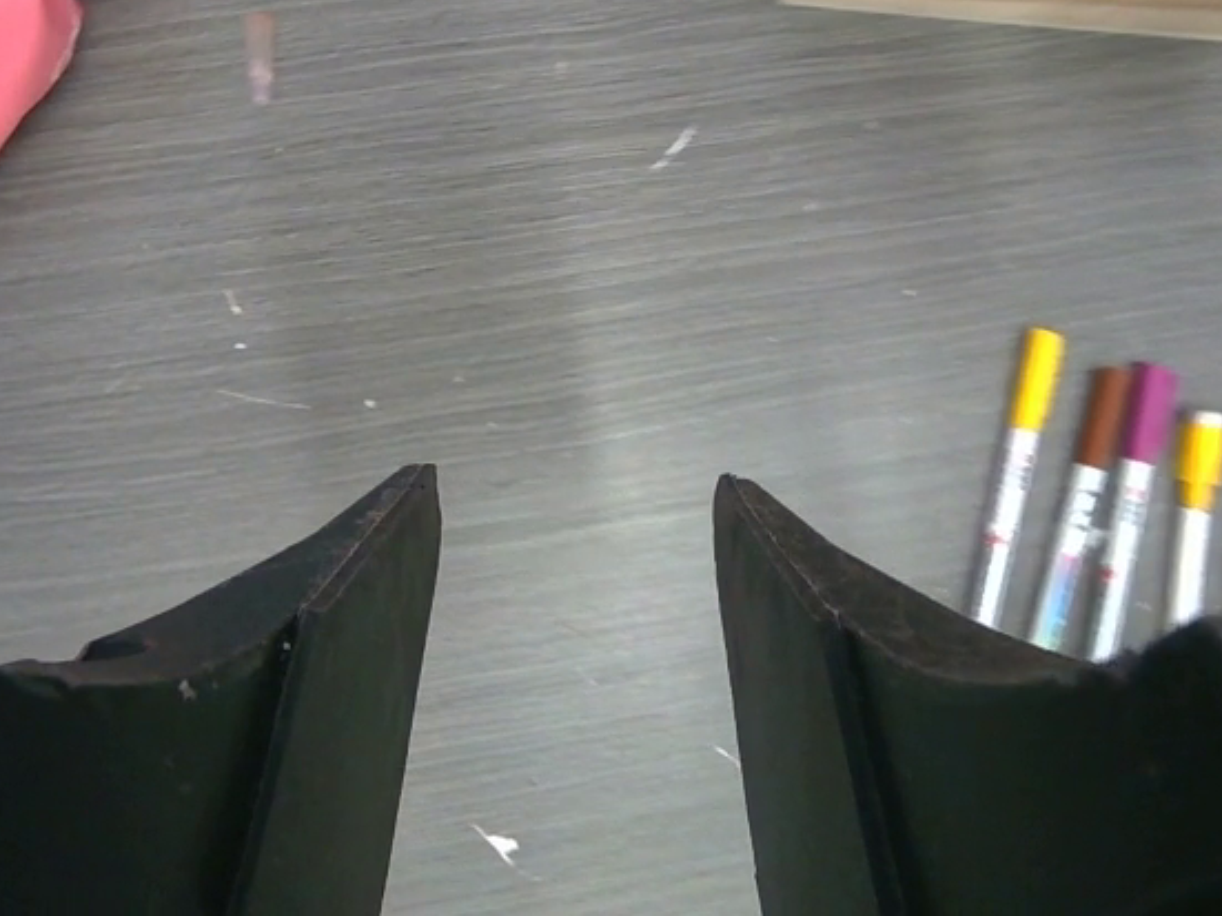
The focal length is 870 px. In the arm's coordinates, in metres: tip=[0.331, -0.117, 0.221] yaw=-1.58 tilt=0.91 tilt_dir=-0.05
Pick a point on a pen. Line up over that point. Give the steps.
Pen: pixel (1041, 362)
Going straight down, the gripper lands at: (547, 444)
Gap right in the picture ≈ 0.201 m
Gap up in the picture ≈ 0.036 m
Picture right, in the arm's axes = (cos(yaw), sin(yaw)) = (cos(-1.58), sin(-1.58)) = (-0.009, -1.000)
Picture up, in the arm's axes = (-sin(yaw), cos(yaw)) = (1.000, -0.009)
Move = gap right * picture right + gap up * picture up = 0.201 * (-0.009, -1.000) + 0.036 * (1.000, -0.009) = (0.034, -0.201) m
New position = tip + move = (0.331, -0.117) + (0.034, -0.201) = (0.365, -0.318) m
Length of the move = sqrt(0.034^2 + (-0.201)^2) = 0.204 m
Lined up to begin with (within 0.02 m)? 0.204 >= 0.02, so no
